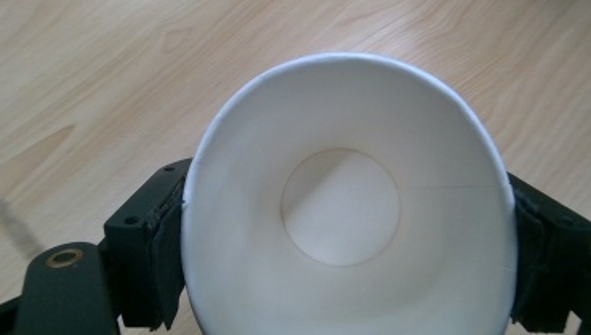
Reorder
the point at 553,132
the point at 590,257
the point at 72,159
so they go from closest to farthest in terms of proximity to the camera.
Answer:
the point at 590,257 → the point at 72,159 → the point at 553,132

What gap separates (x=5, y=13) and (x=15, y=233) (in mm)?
125

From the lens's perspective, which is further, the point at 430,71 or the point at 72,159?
the point at 430,71

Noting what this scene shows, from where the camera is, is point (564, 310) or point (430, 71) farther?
point (430, 71)

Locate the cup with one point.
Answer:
(345,215)

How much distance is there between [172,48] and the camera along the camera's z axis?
0.197 meters

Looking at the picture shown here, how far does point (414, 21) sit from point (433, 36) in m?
0.014

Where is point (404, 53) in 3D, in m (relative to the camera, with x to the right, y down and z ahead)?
(0.064, -0.067, 0.205)

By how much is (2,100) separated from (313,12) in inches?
7.03

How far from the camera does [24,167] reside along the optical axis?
17.6 cm

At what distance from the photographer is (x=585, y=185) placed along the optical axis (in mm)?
193

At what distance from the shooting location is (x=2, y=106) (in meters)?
0.183

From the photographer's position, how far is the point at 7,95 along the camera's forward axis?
18.5 cm

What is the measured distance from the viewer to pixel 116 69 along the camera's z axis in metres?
0.192

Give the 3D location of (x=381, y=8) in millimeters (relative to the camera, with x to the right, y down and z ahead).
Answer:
(52, -96, 212)

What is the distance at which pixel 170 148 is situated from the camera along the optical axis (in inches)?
7.23

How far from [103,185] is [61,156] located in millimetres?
28

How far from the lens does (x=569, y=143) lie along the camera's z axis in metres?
0.199
